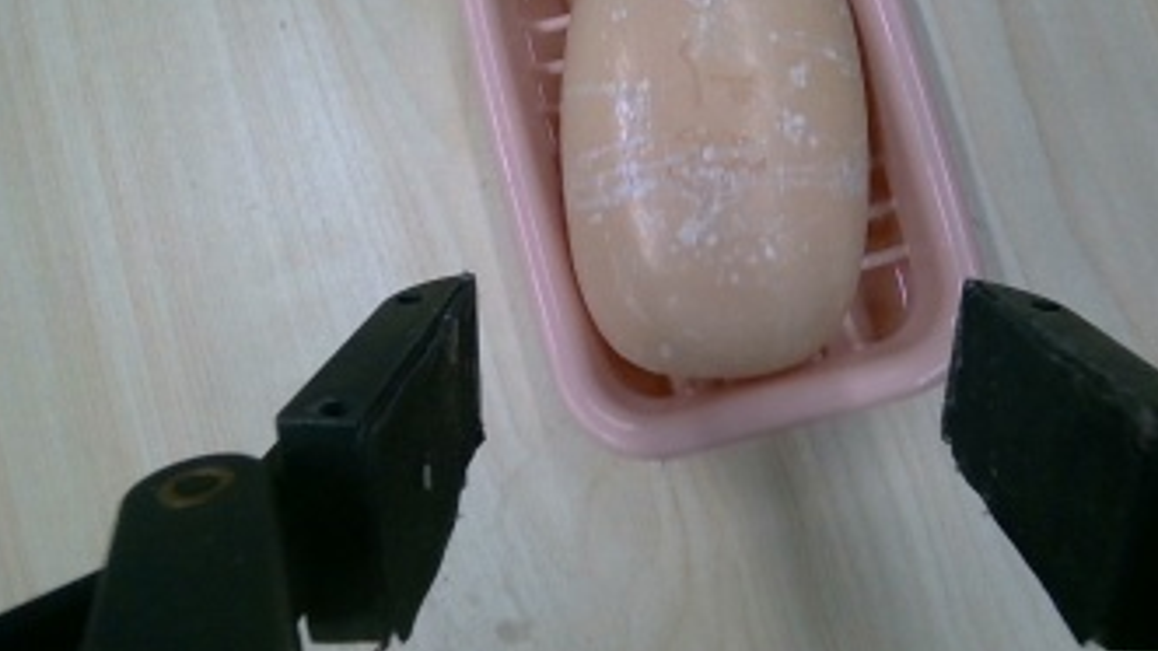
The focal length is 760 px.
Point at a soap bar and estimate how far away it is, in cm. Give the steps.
Pixel: (711, 141)
Opposite edges: (560, 153), (867, 132)
Apparent span = √((867 − 560)² + (153 − 132)²) = 308 px
Physical span ≈ 5.7 cm
Distance = focal length × physical span / apparent span = 760 × 5.7 / 308 = 14.1 cm
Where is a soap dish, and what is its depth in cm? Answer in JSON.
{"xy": [540, 218], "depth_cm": 15.0}
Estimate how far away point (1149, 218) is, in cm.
17.4
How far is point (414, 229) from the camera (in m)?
0.18
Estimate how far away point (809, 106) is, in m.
0.14
